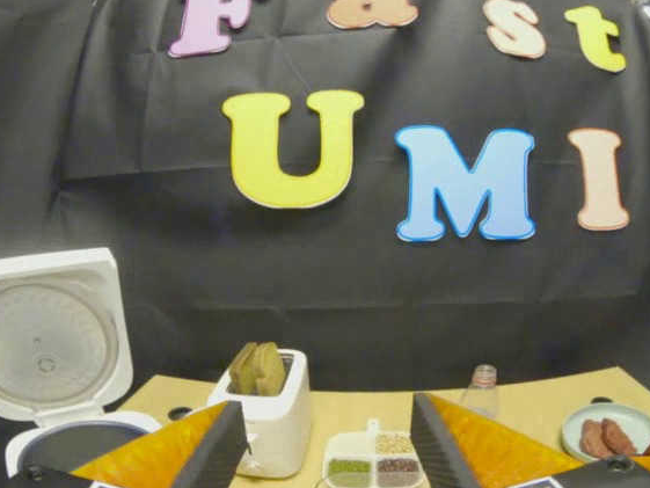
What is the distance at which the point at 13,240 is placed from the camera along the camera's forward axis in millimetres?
716

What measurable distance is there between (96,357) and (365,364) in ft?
2.211

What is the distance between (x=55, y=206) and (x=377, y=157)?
90.7 centimetres

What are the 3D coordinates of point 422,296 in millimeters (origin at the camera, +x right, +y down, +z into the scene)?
(238, 145, 874)

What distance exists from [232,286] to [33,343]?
0.584 meters

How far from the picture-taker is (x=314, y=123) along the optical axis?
85.3cm

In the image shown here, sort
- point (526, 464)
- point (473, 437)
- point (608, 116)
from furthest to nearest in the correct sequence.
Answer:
1. point (608, 116)
2. point (473, 437)
3. point (526, 464)

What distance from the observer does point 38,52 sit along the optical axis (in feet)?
2.238

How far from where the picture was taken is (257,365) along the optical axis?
0.568 metres

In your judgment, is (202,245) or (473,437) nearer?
(473,437)

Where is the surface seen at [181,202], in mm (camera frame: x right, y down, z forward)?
(-366, -121, 886)

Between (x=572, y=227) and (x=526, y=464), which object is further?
(x=572, y=227)

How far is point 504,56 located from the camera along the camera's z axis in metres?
0.788

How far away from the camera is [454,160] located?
32.56 inches

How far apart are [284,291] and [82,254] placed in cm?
57.4

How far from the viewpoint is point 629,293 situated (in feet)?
2.692

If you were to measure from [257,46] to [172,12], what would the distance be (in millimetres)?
338

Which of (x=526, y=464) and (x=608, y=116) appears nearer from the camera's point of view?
(x=526, y=464)

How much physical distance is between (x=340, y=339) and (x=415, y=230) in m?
0.361

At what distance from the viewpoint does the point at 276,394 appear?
535 millimetres

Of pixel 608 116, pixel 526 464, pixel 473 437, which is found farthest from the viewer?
pixel 608 116

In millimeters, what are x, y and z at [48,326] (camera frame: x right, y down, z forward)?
(-341, 115, 351)

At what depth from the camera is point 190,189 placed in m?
0.881
